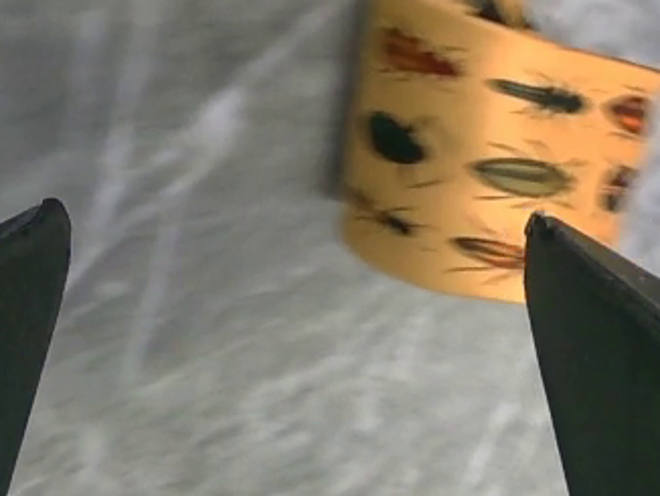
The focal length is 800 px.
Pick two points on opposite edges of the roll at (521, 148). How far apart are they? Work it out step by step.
Actual span ≈ 8.0 cm
Endpoints: (355, 90), (632, 187)
Span in pixels = √((632 - 355)² + (187 - 90)²) = 293 px
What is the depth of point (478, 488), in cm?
34.2
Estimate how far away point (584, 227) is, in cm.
20.9
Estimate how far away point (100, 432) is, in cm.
23.2
